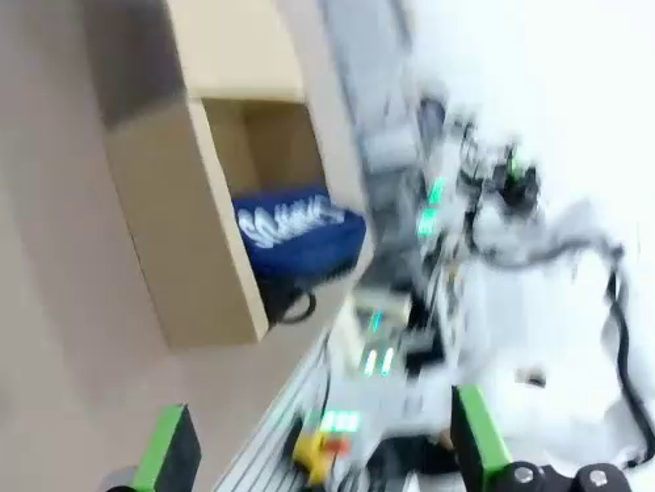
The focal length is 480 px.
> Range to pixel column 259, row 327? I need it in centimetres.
About 34 centimeters.
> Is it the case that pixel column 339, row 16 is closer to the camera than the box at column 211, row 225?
No.
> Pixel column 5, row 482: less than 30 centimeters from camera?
Yes.
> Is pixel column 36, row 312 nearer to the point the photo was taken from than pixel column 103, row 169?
Yes.
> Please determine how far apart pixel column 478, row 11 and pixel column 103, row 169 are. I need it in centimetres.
About 401 centimeters.
